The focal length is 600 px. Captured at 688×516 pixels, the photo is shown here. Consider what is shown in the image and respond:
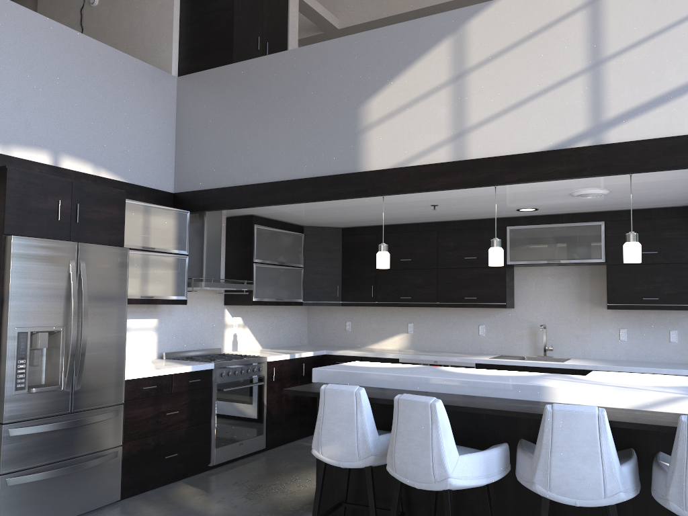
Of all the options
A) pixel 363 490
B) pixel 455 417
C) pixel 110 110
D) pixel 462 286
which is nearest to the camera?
pixel 455 417

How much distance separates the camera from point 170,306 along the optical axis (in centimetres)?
546

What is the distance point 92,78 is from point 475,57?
9.82 ft

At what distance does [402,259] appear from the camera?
651 cm

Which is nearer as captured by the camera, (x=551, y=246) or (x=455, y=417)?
(x=455, y=417)

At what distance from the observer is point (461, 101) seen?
418 cm

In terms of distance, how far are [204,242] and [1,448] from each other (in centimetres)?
250

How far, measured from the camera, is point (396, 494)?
2985 millimetres

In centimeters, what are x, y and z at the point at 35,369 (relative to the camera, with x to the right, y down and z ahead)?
(-191, 63, 369)

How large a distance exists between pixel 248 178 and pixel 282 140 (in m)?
0.45

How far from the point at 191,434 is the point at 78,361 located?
4.14 feet

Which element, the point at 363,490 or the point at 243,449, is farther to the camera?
the point at 243,449

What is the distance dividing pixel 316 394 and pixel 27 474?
5.80 ft

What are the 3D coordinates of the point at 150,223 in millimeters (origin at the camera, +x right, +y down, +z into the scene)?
(-1562, -354, 4819)

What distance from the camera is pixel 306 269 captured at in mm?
6767

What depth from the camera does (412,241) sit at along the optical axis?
6.46 metres

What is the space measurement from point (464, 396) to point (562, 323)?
297 centimetres

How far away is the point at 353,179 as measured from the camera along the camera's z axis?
4.55 meters

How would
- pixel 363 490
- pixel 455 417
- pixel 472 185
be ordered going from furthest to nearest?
1. pixel 472 185
2. pixel 363 490
3. pixel 455 417

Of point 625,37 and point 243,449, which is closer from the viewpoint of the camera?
point 625,37

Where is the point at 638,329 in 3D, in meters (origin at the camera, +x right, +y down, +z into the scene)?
(2.78, 0.59, 5.63)

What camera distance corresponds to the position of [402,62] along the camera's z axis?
443 cm

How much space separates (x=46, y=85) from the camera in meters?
4.42
